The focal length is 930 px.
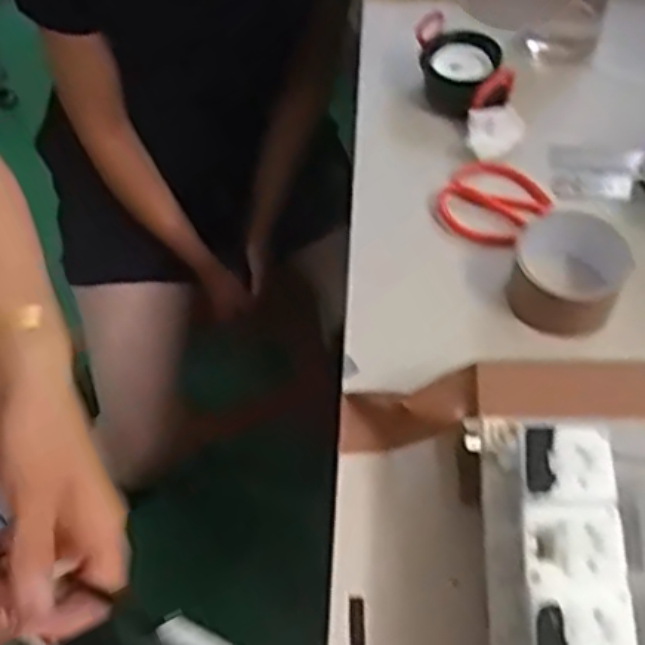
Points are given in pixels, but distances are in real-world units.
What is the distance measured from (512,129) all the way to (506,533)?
1.357 ft

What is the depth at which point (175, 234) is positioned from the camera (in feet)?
3.98

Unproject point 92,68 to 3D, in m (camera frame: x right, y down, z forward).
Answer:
(-0.271, -0.299, 1.099)

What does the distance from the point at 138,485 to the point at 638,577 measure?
1.03 metres

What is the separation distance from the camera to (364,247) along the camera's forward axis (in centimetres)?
75.8

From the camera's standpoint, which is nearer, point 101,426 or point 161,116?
point 161,116

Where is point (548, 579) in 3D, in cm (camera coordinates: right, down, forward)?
(11.7, 13.3, 47.7)

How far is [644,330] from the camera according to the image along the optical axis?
708mm

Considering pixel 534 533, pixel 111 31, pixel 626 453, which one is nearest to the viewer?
pixel 534 533

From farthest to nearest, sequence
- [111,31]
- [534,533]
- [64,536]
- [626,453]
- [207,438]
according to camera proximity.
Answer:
[207,438], [111,31], [626,453], [534,533], [64,536]

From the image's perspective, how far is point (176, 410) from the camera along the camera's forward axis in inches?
54.61

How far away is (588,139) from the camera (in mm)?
868

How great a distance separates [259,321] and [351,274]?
0.59 metres

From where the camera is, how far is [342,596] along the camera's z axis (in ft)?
1.94

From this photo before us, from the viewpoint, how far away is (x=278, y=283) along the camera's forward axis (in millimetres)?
1289

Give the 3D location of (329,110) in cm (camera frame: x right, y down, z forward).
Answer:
(0.9, -28.6, 125.7)

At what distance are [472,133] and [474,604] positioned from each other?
409mm

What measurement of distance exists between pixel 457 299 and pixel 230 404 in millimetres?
732

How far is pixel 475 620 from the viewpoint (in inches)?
22.50

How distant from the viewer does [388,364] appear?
2.287ft

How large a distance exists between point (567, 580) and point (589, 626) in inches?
0.99

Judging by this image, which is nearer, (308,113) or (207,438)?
(308,113)

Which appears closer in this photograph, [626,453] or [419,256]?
[626,453]
